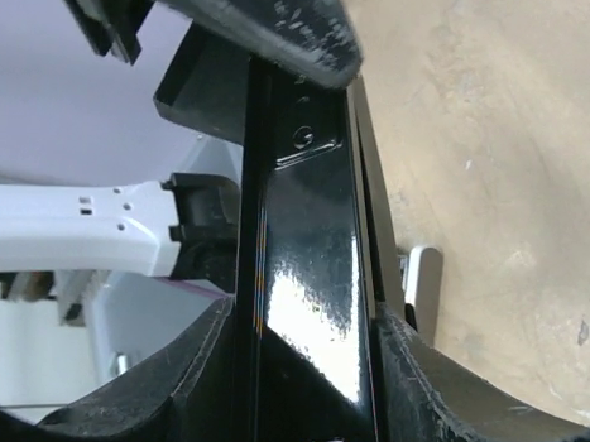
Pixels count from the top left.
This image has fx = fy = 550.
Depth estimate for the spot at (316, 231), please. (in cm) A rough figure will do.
14 centimetres.
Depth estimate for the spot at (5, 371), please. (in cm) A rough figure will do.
256 centimetres.
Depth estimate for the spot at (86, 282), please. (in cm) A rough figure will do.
112 centimetres.
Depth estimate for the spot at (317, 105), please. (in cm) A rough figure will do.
16 centimetres.
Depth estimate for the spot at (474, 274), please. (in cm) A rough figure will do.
39 centimetres.
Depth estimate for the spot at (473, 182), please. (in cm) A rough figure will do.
41 centimetres.
